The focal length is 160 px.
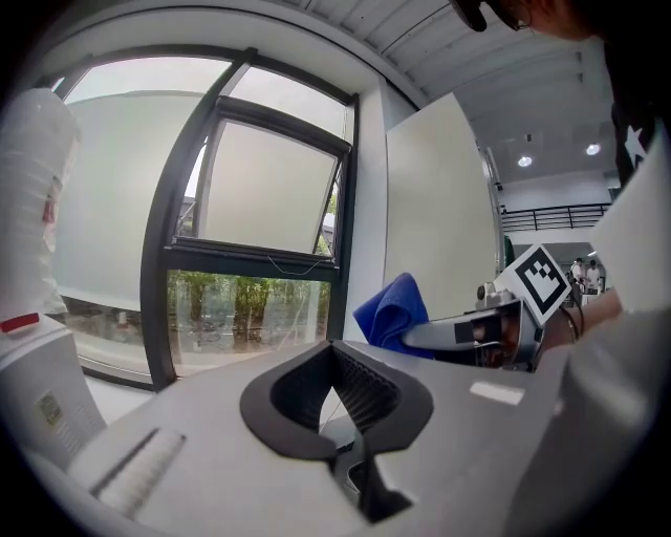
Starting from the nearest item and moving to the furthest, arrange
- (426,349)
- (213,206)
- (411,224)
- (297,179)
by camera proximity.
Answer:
(426,349) < (411,224) < (213,206) < (297,179)

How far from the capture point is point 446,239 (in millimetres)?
452

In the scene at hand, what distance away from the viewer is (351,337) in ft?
2.645

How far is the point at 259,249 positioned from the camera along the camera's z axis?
2.198ft

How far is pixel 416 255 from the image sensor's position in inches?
21.47

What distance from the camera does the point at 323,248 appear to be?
1132mm

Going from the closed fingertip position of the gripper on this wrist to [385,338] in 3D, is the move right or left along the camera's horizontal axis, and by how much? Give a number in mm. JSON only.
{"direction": "right", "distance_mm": 46}

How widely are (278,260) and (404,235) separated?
560mm

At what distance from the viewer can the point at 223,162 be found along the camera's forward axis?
0.693 meters

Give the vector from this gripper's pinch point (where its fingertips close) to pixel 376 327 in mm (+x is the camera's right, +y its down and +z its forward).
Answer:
(37, 9, 44)

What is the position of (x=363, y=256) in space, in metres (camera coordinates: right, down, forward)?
(0.155, -0.054, 0.804)

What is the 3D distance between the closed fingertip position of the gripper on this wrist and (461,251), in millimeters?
496

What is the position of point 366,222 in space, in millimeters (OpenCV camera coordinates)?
(175, -232, 805)

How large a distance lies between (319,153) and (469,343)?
47.62 inches

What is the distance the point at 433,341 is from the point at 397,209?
0.628 meters

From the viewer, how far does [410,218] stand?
1.907 ft

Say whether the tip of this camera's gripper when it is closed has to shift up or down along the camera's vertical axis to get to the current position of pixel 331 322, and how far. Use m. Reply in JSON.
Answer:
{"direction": "down", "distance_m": 0.283}

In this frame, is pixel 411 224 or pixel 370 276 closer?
pixel 411 224

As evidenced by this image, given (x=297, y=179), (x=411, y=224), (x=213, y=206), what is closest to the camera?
(x=411, y=224)

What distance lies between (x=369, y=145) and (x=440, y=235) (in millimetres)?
752

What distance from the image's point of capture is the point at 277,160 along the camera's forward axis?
0.838 m

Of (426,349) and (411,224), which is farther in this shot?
(411,224)

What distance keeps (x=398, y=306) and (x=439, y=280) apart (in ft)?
1.415

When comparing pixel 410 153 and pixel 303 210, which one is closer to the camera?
pixel 410 153

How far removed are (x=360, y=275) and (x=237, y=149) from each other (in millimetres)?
1003

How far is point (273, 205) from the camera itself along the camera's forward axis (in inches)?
35.62

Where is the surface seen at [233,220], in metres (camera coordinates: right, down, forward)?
(-0.581, -0.269, 0.815)
